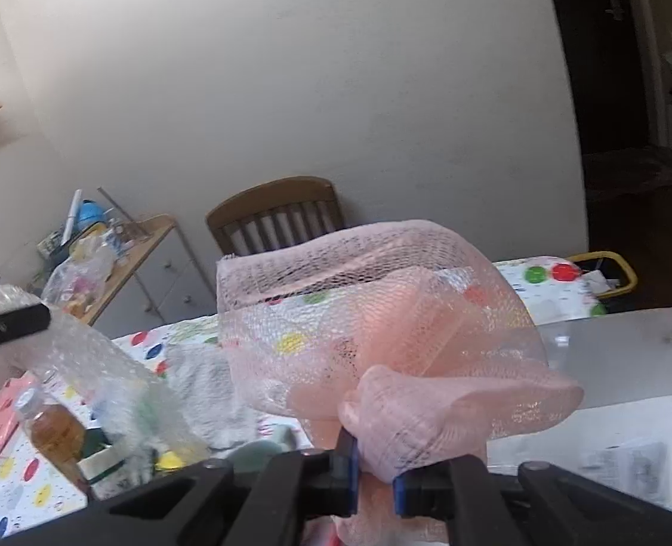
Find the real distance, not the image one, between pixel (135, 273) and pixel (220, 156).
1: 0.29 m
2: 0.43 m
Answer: 2
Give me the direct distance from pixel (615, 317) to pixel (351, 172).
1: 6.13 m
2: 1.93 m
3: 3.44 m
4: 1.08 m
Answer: 4
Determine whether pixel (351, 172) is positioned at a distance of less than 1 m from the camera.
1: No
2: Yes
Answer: 1
